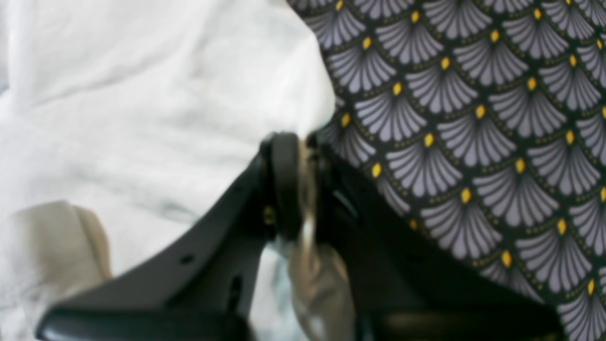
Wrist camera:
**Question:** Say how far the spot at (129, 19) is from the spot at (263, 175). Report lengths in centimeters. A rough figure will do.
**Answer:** My estimate is 13 cm.

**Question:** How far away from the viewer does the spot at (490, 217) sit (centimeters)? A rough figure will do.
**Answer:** 11 cm, roughly.

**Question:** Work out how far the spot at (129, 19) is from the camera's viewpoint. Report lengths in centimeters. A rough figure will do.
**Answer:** Roughly 14 cm from the viewpoint.

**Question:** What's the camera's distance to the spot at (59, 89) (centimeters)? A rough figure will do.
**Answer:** I'd say 13 cm.

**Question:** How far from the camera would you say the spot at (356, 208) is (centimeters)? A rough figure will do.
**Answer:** Around 8 cm.

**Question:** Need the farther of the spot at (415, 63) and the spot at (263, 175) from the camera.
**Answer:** Farther: the spot at (415, 63)

